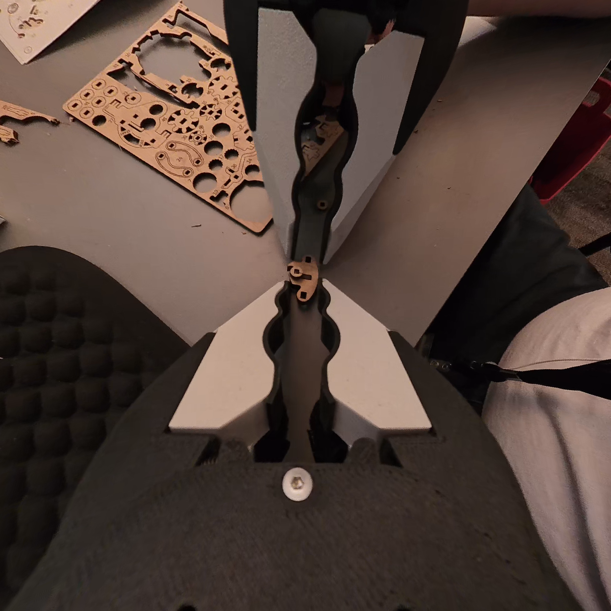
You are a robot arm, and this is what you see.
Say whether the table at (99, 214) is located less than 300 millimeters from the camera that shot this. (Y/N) Y
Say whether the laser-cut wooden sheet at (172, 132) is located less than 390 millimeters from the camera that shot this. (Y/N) Y
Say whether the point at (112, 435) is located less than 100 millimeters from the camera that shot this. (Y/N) Y
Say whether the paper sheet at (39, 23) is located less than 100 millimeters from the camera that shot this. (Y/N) N
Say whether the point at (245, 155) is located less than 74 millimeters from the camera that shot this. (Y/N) N
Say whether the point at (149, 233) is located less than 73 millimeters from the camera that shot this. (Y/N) N
